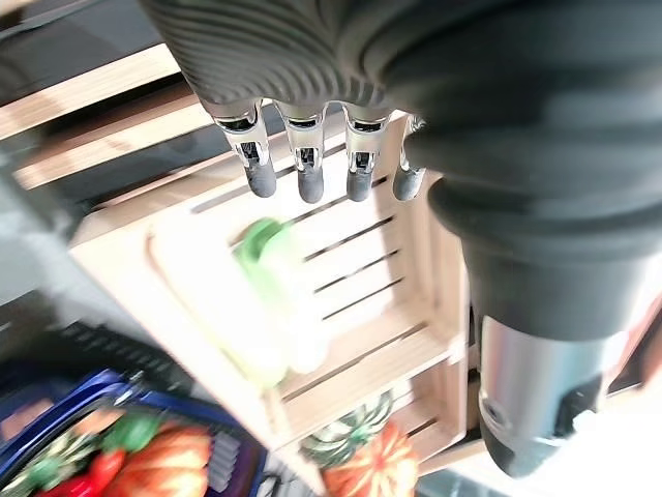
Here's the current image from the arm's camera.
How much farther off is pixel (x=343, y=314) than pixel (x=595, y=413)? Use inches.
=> 15.0
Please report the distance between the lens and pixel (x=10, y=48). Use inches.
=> 8.3
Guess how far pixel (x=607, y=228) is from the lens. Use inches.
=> 2.1
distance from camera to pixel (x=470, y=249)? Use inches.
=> 2.7
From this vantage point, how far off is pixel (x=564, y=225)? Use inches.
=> 2.2
